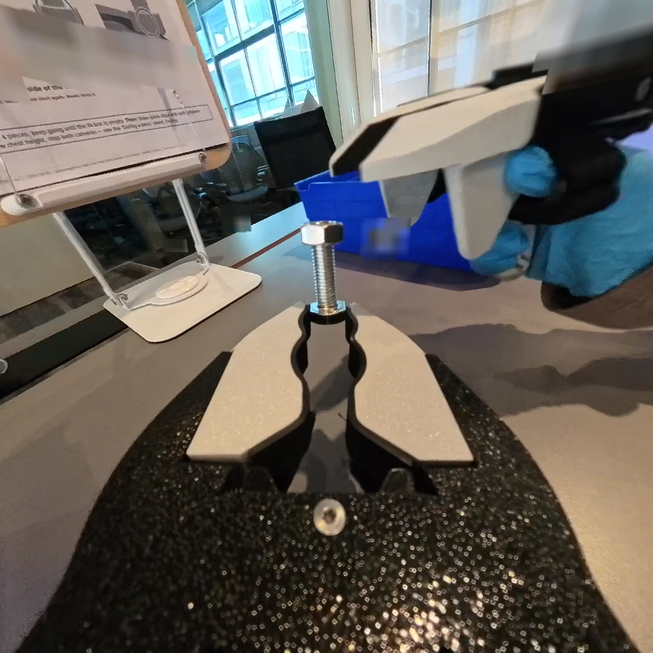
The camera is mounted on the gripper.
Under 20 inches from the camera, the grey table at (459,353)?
Yes

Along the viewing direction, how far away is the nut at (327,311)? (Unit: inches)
4.9 inches

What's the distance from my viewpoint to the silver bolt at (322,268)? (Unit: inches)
4.6 inches

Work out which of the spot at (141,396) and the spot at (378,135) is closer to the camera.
The spot at (378,135)

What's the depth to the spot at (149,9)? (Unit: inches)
12.1 inches

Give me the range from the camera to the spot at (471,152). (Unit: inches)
3.6 inches

